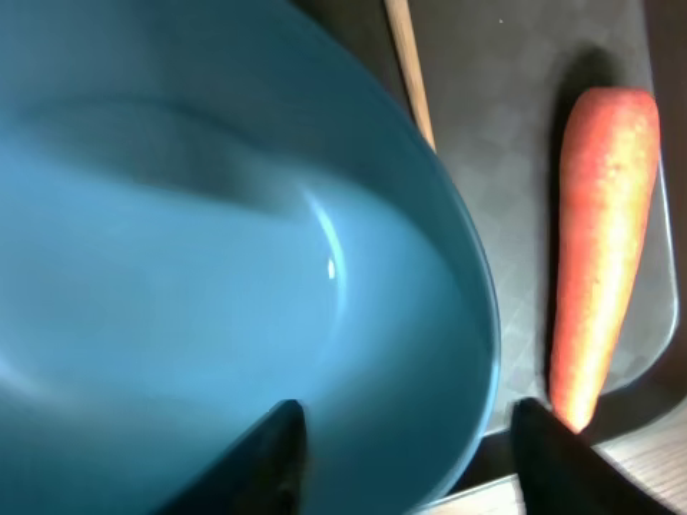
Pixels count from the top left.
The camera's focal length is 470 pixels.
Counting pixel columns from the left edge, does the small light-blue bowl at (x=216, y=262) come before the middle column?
Yes.
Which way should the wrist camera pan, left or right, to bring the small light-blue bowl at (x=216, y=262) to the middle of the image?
Left.
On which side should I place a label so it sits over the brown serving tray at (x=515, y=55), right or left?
Right.
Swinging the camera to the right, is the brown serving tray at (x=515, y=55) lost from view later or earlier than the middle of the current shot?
Later.
